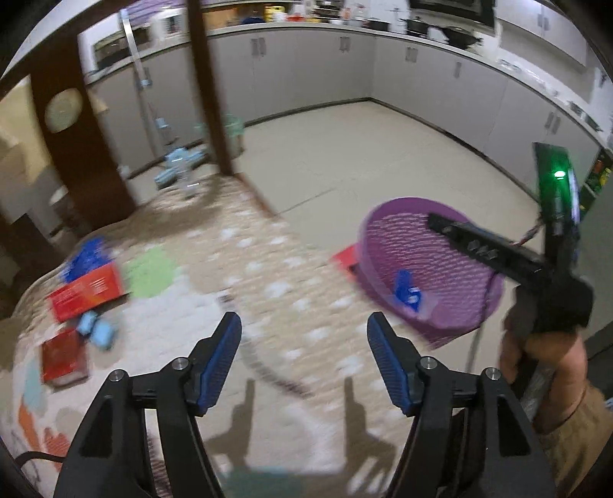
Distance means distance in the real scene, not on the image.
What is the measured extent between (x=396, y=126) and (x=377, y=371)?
182.6 cm

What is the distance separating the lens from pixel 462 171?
116.6cm

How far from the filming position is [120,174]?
223mm

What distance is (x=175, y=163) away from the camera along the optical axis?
105.3 centimetres

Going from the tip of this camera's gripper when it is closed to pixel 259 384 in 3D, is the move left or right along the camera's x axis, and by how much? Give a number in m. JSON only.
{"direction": "left", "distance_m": 0.036}

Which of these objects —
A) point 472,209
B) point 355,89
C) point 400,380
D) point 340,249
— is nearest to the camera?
point 400,380

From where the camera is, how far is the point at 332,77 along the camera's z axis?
151.4 cm

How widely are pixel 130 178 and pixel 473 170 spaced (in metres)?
2.251

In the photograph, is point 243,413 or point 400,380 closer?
point 400,380

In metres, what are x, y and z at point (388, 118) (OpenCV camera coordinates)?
(0.680, -1.111, 1.610)

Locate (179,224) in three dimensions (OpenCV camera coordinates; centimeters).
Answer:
(-17.1, -4.1, 28.6)

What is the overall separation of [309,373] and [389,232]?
0.895 ft

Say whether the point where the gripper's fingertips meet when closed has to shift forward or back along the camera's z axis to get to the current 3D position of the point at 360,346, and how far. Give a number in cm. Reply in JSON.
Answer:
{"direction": "forward", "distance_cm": 5.1}

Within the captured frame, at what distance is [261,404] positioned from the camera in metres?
0.157

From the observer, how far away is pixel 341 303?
0.675 feet

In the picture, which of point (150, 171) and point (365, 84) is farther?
point (365, 84)

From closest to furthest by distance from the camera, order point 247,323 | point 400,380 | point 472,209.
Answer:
point 400,380, point 247,323, point 472,209

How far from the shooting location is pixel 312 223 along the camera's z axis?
889 mm

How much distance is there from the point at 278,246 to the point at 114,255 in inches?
9.72

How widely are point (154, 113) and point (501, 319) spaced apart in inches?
76.04

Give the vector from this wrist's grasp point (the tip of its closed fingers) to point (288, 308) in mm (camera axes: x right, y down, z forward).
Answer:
(-14, 13, 77)

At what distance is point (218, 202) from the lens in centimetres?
30.6

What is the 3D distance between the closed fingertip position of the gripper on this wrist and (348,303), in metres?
0.084

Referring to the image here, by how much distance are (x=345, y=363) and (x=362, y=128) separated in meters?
1.638

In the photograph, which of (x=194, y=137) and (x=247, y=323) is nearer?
(x=247, y=323)

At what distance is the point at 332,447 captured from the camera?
0.134 m

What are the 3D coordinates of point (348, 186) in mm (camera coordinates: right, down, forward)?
(195, -309, 1025)
